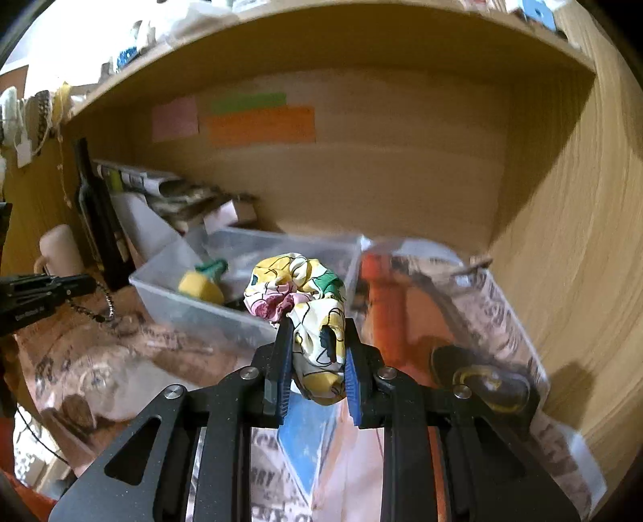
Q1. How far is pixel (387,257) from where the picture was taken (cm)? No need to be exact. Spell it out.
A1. Forty-three centimetres

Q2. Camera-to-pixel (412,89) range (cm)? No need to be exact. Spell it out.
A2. Twenty-eight centimetres

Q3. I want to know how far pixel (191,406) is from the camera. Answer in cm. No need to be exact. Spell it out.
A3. Six centimetres

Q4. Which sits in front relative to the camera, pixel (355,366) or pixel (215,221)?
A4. Pixel (355,366)

